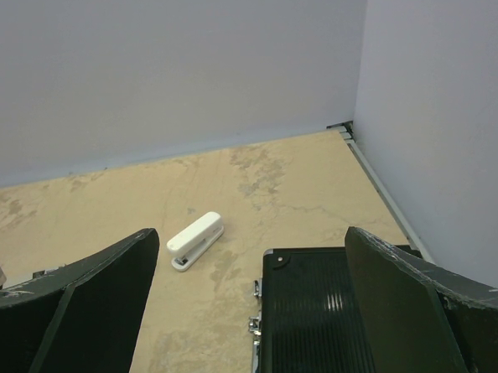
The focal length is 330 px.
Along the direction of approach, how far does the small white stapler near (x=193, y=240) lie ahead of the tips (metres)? 0.183
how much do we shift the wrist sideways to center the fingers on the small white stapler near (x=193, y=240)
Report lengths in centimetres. 8.9 left
